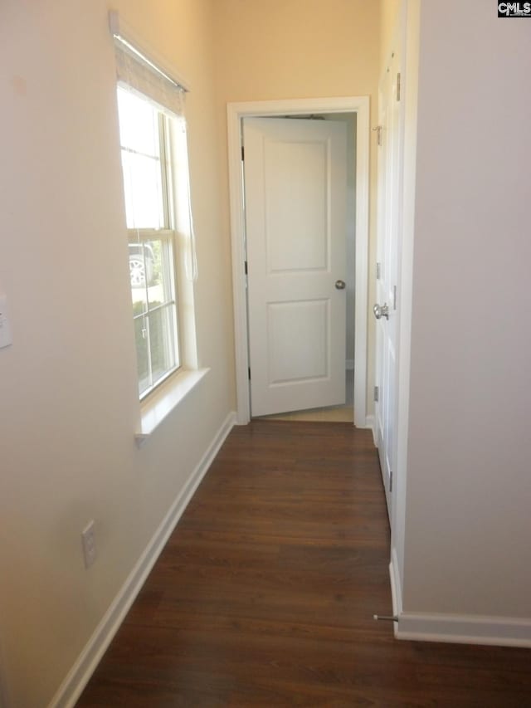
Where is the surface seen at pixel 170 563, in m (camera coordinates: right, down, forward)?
(-0.39, 0.87, 2.37)

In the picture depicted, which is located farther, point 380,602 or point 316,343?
point 316,343

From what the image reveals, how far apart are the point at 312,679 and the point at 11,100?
5.93 ft

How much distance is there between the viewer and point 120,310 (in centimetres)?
206

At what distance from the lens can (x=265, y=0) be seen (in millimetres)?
3463

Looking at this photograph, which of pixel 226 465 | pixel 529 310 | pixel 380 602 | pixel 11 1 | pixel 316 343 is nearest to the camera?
pixel 11 1

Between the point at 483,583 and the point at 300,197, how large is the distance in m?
2.72

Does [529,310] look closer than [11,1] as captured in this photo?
No

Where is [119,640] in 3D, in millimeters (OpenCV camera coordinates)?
(-491, 964, 1938)

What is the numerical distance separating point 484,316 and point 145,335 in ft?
4.83

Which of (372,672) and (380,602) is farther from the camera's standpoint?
(380,602)

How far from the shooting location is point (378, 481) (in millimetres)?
3100

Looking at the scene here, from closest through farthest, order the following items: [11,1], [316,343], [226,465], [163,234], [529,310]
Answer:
[11,1]
[529,310]
[163,234]
[226,465]
[316,343]

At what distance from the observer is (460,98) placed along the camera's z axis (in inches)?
63.1

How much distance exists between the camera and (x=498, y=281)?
5.50 ft

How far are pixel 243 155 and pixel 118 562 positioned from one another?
2.62 metres

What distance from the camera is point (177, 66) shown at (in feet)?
9.02

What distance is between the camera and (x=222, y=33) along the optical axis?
3.54 metres

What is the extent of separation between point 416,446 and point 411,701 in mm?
729

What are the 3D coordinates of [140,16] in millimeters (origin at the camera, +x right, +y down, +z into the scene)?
(-489, -1323, 2254)

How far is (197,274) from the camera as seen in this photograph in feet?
10.2

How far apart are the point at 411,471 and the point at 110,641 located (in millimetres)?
1150

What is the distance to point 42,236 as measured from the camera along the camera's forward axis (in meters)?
1.53
